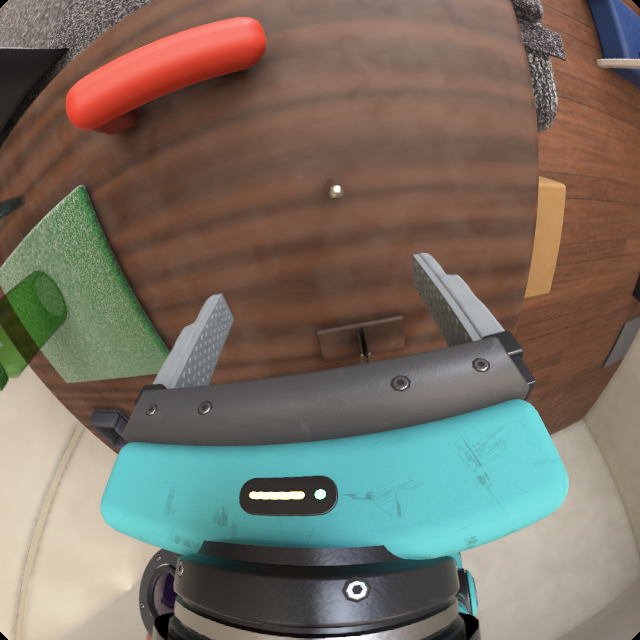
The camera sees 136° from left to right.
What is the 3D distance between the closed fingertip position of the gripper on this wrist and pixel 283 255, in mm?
120

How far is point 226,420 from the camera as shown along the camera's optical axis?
6.0 centimetres

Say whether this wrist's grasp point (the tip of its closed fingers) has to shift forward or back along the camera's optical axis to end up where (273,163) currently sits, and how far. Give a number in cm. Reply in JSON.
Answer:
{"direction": "forward", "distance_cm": 5.3}

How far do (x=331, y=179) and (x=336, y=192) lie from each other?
3.7 cm

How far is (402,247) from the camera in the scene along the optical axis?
0.253 m

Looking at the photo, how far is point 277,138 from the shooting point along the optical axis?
0.191 metres

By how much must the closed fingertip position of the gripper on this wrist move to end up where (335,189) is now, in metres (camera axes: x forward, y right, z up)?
(0.020, 0.012, 0.072)

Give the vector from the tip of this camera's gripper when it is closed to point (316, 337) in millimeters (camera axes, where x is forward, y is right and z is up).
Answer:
(160, -2, -39)

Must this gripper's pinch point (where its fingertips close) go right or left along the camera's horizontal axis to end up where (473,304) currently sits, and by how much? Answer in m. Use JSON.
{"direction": "right", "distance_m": 0.061}

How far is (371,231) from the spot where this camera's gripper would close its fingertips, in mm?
124

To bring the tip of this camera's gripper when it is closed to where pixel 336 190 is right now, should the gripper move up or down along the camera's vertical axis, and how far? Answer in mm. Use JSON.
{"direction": "up", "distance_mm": 71}

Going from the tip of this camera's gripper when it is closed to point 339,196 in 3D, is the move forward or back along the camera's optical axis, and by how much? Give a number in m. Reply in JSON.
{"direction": "forward", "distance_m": 0.024}

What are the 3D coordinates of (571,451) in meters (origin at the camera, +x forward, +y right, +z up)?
(2.097, 3.268, -1.709)

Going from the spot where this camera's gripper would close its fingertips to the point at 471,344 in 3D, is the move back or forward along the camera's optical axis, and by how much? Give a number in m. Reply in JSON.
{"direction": "back", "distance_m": 0.089}

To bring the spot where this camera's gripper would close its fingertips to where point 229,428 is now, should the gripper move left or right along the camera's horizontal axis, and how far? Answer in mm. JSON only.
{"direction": "left", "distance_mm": 20}

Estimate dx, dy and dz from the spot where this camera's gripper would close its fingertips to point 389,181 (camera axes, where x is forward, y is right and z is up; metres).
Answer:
(0.063, 0.064, 0.106)

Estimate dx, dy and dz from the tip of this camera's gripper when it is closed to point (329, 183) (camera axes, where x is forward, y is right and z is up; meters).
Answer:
(0.033, 0.009, 0.084)

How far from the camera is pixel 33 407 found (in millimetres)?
592
